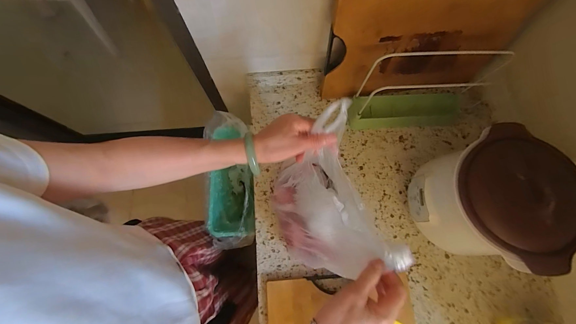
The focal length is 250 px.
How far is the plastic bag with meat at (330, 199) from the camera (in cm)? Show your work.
Endpoints: (333, 102), (400, 272)
Physical size ≈ 30.3 cm
Size in pixels = √((400 - 333)² + (272 - 102)²) = 183 px
Distance = focal length · physical size / size in pixels = 250 · 30.3 / 183 = 41.4 cm
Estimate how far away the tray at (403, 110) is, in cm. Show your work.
Endpoints: (348, 113), (459, 108)
Physical size ≈ 28.1 cm
Size in pixels = √((459 - 348)² + (113 - 108)²) = 111 px
Distance = focal length · physical size / size in pixels = 250 · 28.1 / 111 = 63.3 cm
